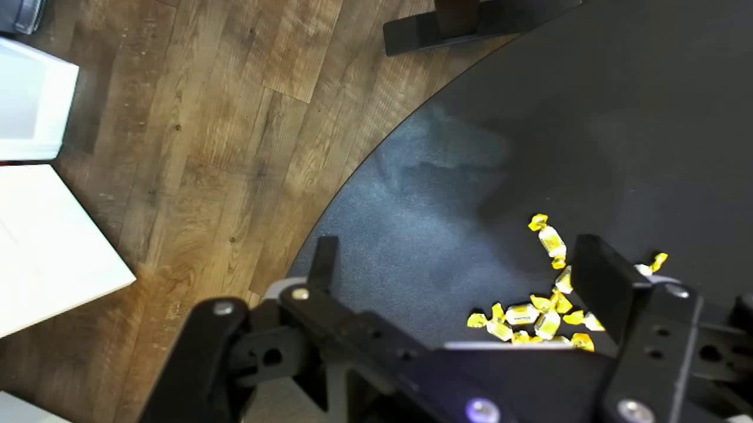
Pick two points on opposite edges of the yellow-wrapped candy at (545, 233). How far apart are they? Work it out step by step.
Actual size ≈ 5.2 cm
Edge pixels: (535, 216), (564, 265)
Size in the image = √((564 - 535)² + (265 - 216)²) = 57 px
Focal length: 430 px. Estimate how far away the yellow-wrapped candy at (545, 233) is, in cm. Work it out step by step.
Distance from the camera = focal length × actual size / size in the image = 430 × 5.2 / 57 = 39.2 cm
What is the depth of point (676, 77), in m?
0.351
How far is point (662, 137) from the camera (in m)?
0.359
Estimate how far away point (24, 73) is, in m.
1.216
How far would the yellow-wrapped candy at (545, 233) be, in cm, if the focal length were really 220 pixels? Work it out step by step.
Distance from the camera = focal length × actual size / size in the image = 220 × 5.2 / 57 = 20.1 cm
